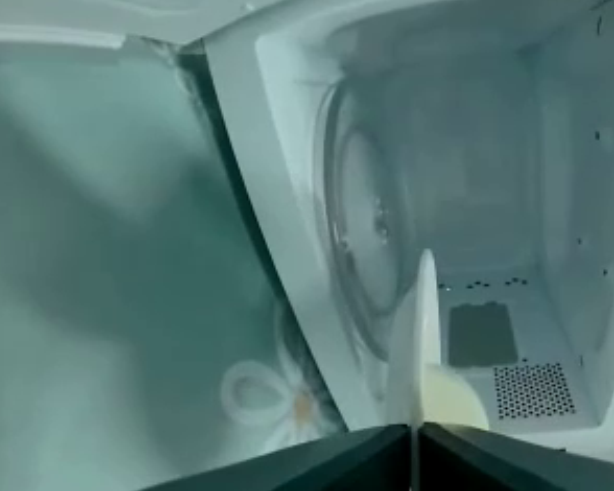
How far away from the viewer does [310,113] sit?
0.591 ft

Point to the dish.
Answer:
[418, 335]

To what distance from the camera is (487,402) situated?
0.694 feet

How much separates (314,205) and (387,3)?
10.6 cm

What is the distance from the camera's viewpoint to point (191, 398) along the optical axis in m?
0.15

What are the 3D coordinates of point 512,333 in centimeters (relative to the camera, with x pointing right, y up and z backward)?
(20.6, -9.0, -26.7)

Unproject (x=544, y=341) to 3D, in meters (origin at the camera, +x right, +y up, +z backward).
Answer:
(0.225, -0.094, -0.238)

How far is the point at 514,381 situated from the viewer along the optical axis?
216 mm

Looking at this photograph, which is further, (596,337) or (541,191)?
(541,191)

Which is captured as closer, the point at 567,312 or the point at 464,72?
the point at 567,312

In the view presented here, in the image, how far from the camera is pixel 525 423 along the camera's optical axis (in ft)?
0.59

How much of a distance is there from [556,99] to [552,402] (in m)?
0.29

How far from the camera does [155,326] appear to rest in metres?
0.14

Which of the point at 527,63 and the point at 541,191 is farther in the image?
the point at 541,191

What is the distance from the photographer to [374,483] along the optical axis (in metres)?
0.07

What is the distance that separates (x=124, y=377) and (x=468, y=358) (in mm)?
274

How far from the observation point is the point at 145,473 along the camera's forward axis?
4.52 inches

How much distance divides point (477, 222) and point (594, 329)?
8.19 inches
